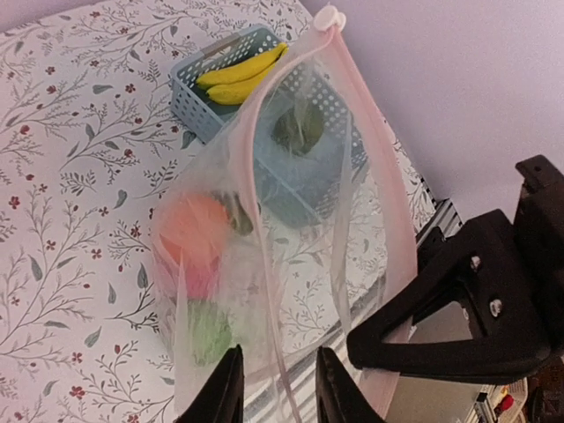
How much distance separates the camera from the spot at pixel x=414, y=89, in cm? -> 61.8 cm
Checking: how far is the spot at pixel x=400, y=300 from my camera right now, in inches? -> 4.6 in
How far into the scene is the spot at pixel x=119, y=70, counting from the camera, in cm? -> 39.1 cm
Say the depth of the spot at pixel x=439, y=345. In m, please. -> 0.094 m
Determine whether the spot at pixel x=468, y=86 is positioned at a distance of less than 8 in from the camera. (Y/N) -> N
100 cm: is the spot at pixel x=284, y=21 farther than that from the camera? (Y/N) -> N
